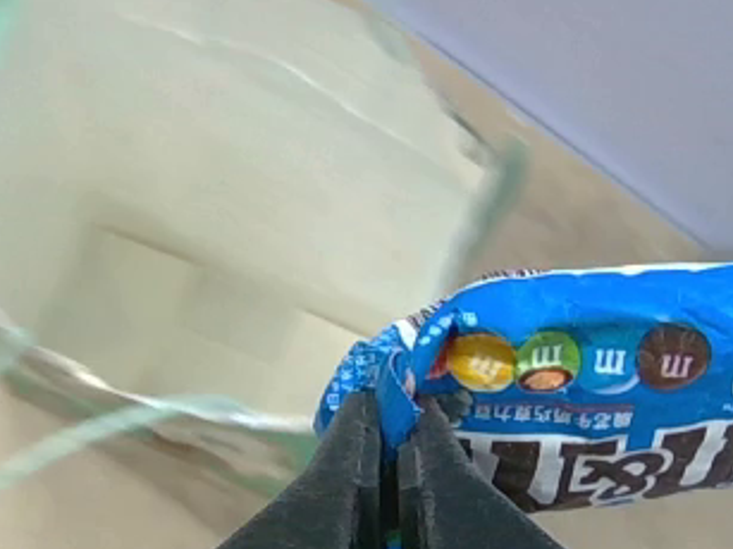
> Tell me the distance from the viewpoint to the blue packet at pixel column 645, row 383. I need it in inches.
5.9 inches
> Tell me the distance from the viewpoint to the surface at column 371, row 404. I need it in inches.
5.4 inches
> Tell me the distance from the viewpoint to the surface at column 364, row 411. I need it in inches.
5.2 inches
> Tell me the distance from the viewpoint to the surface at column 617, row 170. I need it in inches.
25.9 inches
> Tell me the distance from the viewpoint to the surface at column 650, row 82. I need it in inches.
23.3 inches
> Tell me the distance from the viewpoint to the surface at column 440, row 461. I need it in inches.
4.3 inches
